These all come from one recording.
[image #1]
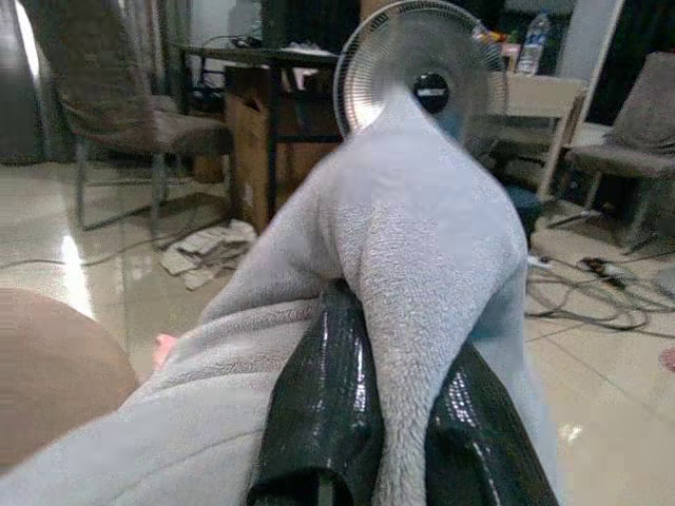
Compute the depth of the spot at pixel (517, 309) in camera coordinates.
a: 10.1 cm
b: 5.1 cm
a: 10.1 cm
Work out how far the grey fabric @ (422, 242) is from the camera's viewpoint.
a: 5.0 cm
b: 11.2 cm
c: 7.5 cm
c: 7.5 cm
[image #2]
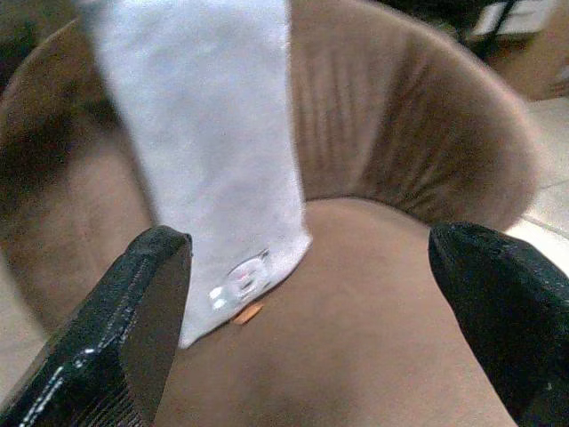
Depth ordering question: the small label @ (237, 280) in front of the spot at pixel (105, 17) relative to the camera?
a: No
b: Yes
a: No
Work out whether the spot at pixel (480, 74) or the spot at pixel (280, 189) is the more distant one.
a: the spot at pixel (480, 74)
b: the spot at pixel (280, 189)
a: the spot at pixel (480, 74)
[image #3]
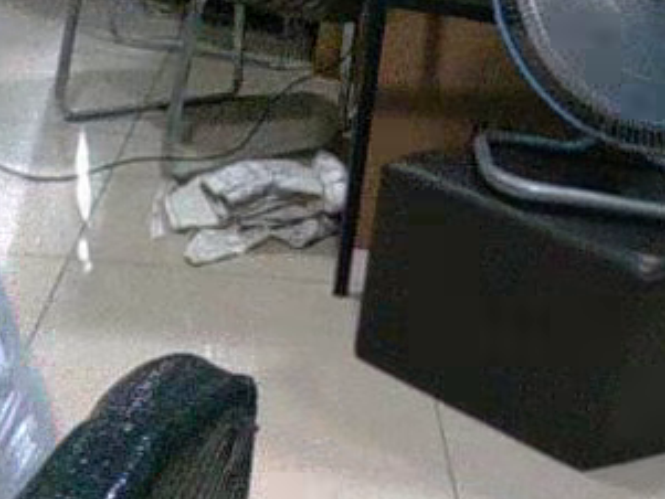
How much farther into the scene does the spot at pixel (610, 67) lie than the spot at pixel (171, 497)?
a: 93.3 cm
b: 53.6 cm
a: 93.3 cm
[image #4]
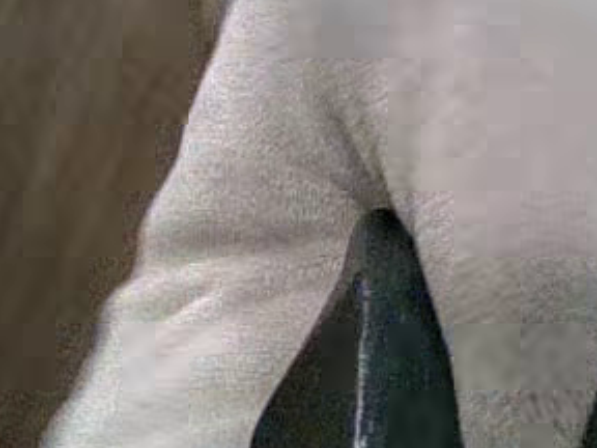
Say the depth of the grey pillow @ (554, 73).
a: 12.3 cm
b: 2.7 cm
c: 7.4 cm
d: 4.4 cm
c: 7.4 cm
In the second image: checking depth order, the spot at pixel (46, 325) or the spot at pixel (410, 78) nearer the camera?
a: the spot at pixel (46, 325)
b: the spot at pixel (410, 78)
a: the spot at pixel (46, 325)
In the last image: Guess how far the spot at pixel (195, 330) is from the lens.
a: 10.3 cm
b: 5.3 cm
a: 10.3 cm
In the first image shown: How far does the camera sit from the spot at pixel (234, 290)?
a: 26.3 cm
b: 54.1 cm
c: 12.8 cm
c: 12.8 cm
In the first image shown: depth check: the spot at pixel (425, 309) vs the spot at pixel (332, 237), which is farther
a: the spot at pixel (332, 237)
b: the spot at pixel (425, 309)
a: the spot at pixel (332, 237)
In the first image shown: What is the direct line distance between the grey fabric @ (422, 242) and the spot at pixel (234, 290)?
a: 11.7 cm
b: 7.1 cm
b: 7.1 cm
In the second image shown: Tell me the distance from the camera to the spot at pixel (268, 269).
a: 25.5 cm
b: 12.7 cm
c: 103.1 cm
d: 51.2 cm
d: 51.2 cm
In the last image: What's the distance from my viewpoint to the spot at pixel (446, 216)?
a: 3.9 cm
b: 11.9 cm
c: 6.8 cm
c: 6.8 cm
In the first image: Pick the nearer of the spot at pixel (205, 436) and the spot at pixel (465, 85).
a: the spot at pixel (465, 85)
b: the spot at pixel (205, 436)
b: the spot at pixel (205, 436)
